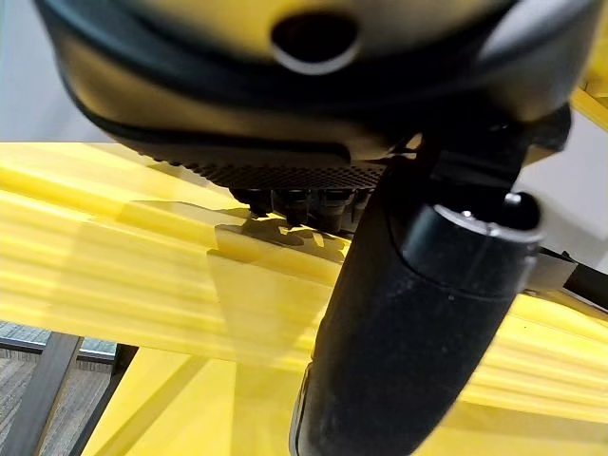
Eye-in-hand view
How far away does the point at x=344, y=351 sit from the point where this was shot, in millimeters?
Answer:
71 mm
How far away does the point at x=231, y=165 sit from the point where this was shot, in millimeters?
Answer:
74 mm
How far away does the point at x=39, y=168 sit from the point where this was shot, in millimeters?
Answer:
102 mm
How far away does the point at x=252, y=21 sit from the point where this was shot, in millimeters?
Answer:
43 mm
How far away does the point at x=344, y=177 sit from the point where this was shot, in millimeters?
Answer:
78 mm
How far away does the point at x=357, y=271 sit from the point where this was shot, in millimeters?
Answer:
68 mm
